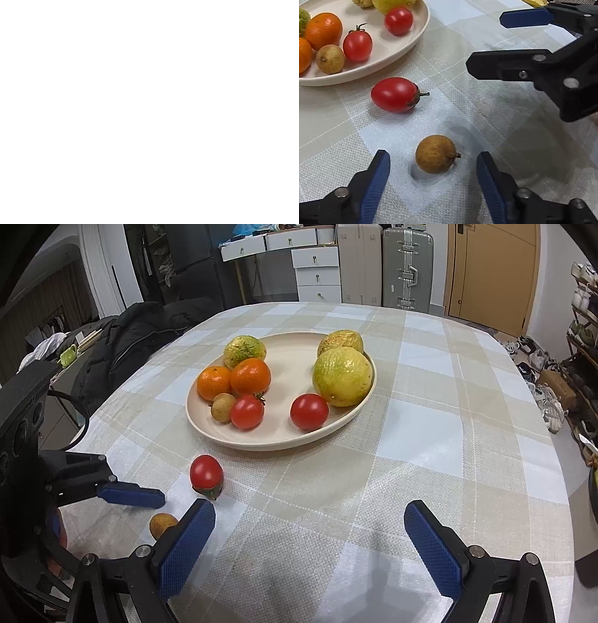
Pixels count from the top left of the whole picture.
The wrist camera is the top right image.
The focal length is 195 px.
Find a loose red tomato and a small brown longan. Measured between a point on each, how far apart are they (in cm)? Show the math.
Loose red tomato: at (395, 95), depth: about 13.1 cm
Small brown longan: at (435, 154), depth: about 11.1 cm
Gap in the image plane: about 4.5 cm
Depth gap = 13.1 - 11.1 = 2.0 cm
Total distance = sqrt(gap in the image plane^2 + depth gap^2) = sqrt(4.5^2 + 2.0^2) = 4.9 cm
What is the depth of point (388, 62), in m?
0.15
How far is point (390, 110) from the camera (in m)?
0.14
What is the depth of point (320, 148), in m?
0.12
